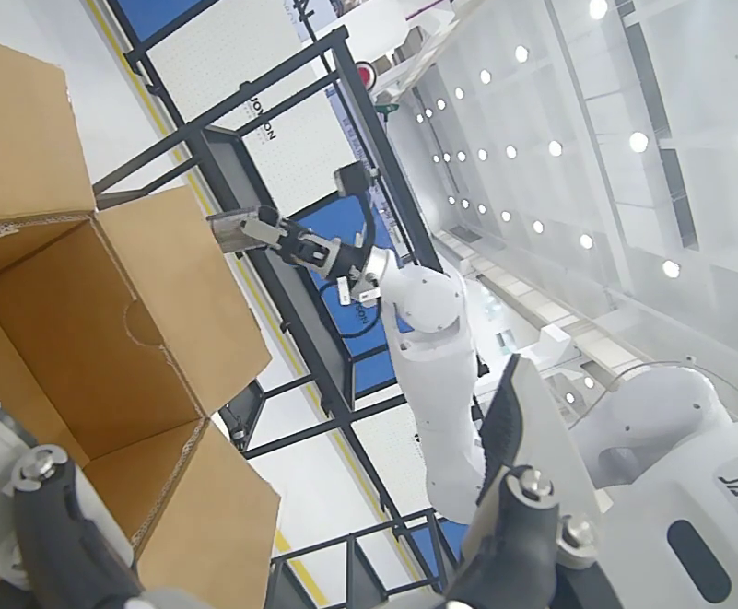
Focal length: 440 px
Between the spot at pixel [655, 181] and the spot at pixel [277, 561], the nearer to the camera turns out to be the spot at pixel [277, 561].
In this image, the depth of the spot at pixel [692, 188] is roughly 493 centimeters.
The z-distance from the camera to the spot at pixel [622, 534] is 39 centimeters.
Measured in 3D, the distance from the spot at pixel [655, 181] to the spot at pixel [409, 311] is 559 centimeters.
Of the spot at pixel [409, 311] and the spot at pixel [648, 289], the more distant from the viewpoint is the spot at pixel [648, 289].
A straight line from the spot at pixel [277, 561] to the spot at pixel [20, 41] would be 244 centimeters long.
